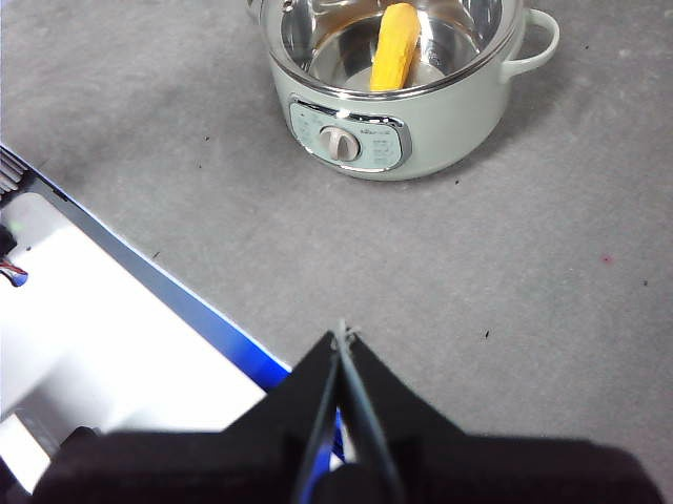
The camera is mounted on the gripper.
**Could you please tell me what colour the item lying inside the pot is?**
It is yellow.

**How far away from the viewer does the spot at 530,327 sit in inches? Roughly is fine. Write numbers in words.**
Seventeen inches

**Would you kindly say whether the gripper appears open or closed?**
It appears closed.

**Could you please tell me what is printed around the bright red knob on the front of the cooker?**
The knob isn't red; it's pale greyish-beige.

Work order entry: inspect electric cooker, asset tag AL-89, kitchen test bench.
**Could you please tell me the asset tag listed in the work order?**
The asset tag listed in the work order is AL-89.

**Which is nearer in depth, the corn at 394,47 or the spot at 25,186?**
The corn at 394,47

